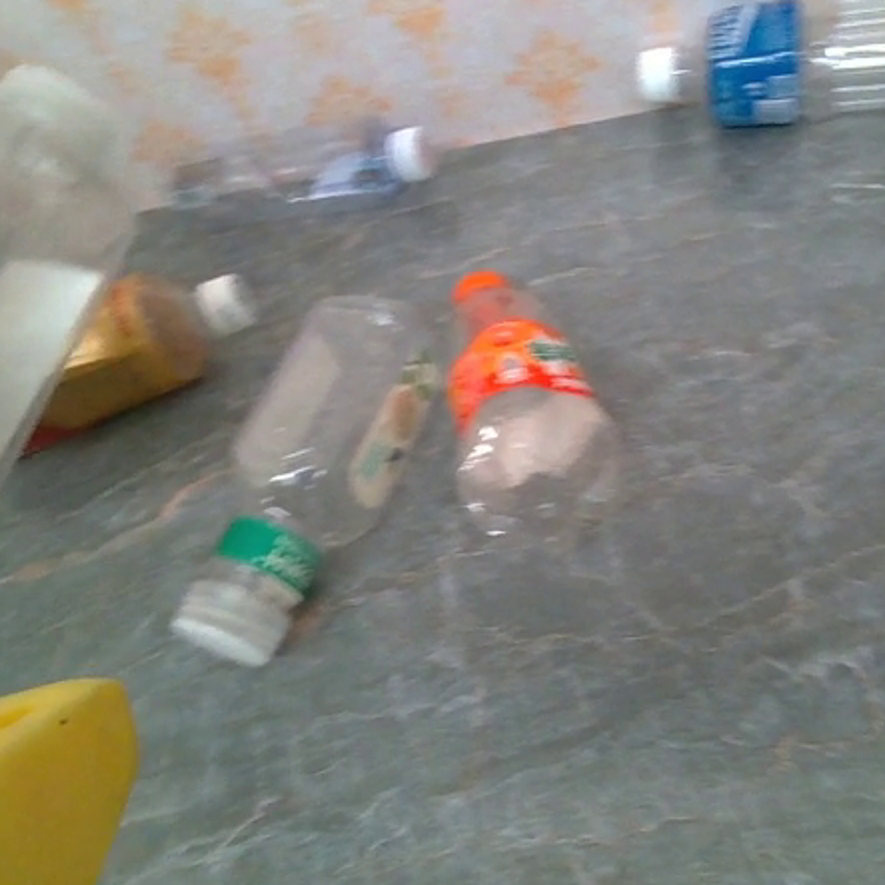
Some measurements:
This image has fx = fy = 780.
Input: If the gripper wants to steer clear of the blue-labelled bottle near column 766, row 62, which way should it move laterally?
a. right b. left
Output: b
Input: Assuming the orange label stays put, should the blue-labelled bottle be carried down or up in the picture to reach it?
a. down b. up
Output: a
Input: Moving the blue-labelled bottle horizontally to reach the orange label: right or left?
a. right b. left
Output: b
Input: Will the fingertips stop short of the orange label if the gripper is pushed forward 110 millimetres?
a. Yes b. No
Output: a
